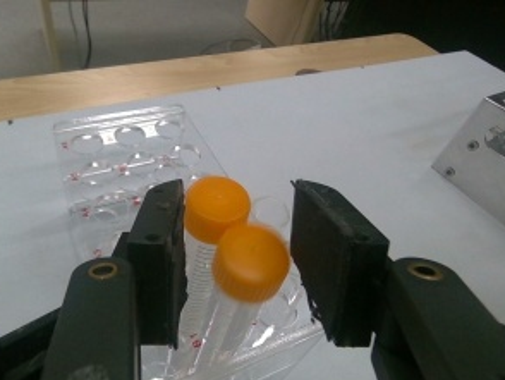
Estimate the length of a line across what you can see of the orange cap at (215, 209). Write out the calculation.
Actual span: about 1.9 cm
Endpoints: (193, 182), (229, 227)
Apparent span = sqrt((229 - 193)^2 + (227 - 182)^2) = 58 px
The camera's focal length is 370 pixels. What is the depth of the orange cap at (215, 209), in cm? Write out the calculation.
Distance from the camera = focal length * actual span / apparent span = 370 * 1.9 / 58 = 12.1 cm
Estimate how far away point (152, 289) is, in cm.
7.8
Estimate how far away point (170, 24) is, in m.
2.059
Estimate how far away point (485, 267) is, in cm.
26.8
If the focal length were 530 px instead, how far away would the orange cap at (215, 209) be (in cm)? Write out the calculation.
Distance from the camera = focal length * actual span / apparent span = 530 * 1.9 / 58 = 17.4 cm
